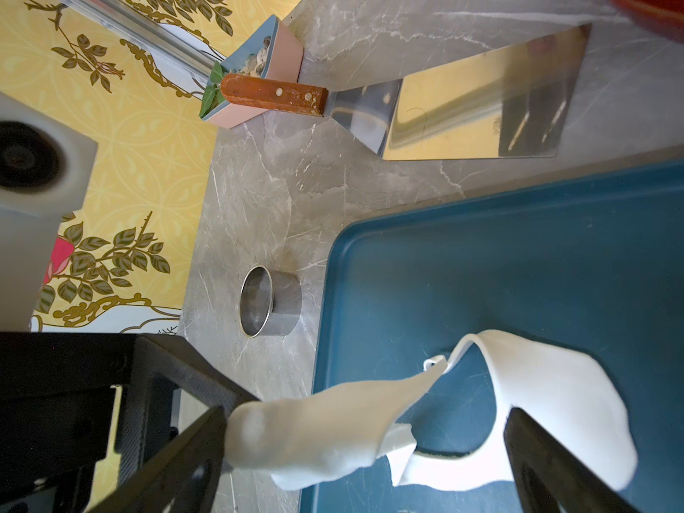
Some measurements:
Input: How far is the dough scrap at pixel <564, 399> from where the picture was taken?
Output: Approx. 12.3 cm.
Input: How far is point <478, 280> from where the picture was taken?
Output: Approx. 17.0 cm.
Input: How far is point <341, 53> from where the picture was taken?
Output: Approx. 33.9 cm.
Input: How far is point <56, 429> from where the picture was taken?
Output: Approx. 11.7 cm.
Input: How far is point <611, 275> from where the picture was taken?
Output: Approx. 12.5 cm.
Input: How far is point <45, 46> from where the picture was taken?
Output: Approx. 50.8 cm.
